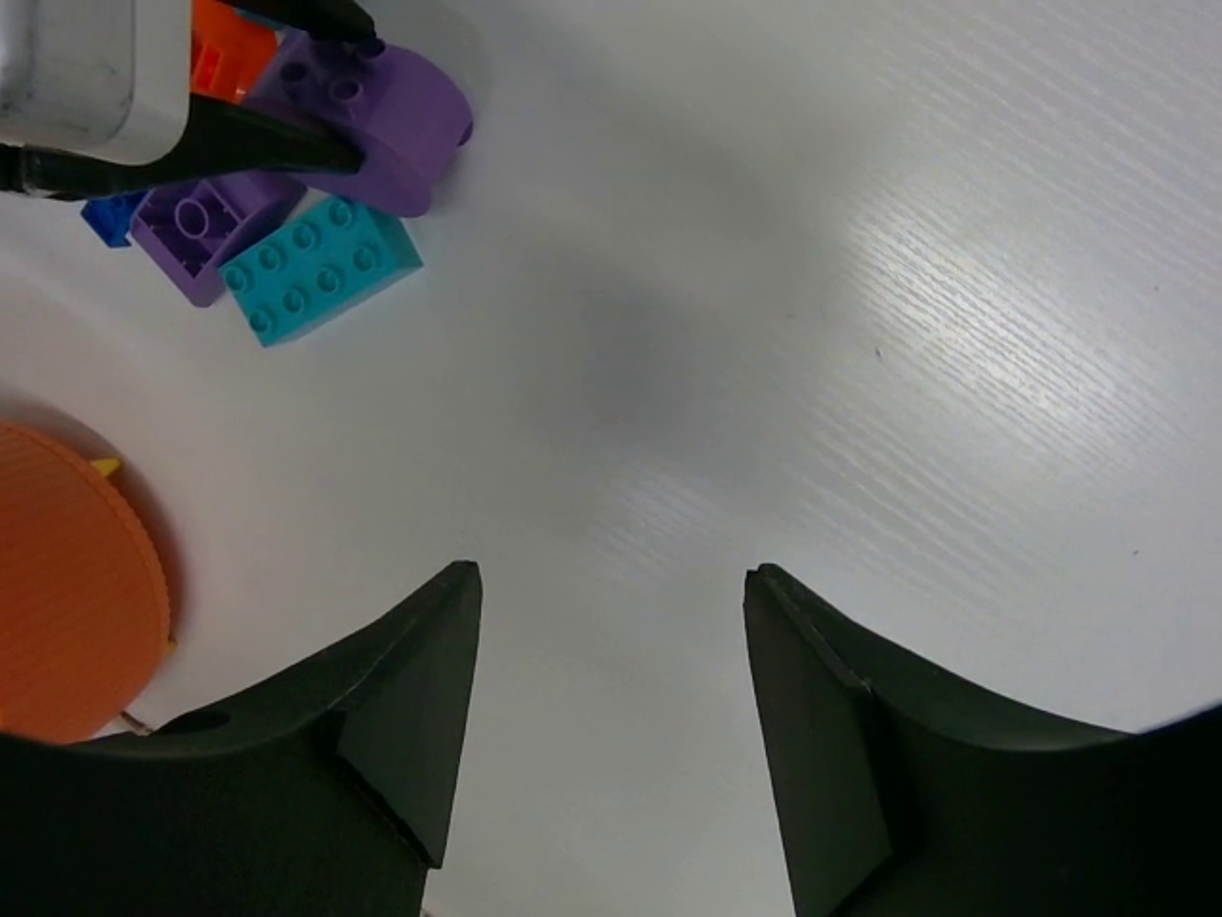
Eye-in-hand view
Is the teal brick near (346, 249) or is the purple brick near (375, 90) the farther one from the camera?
The teal brick
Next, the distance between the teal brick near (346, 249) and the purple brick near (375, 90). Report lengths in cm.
About 5.4 centimeters
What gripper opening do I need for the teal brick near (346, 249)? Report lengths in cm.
About 3.2 centimeters
